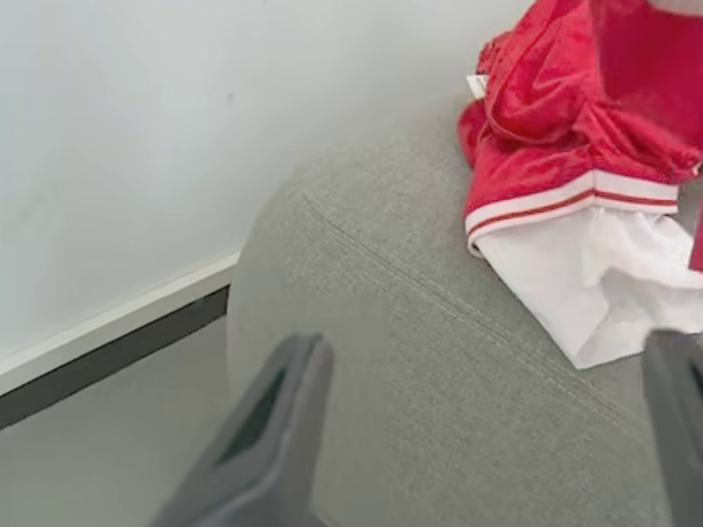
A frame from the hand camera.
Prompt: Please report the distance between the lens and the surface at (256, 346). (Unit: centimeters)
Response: approximately 52.6 cm

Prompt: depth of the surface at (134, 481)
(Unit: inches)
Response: approximately 28.0 in

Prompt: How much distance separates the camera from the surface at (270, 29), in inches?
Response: approximately 29.0 in

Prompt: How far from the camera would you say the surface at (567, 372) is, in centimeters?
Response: approximately 38.5 cm

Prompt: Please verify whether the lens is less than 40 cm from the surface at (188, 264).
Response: no

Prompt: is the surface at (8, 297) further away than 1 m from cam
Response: no

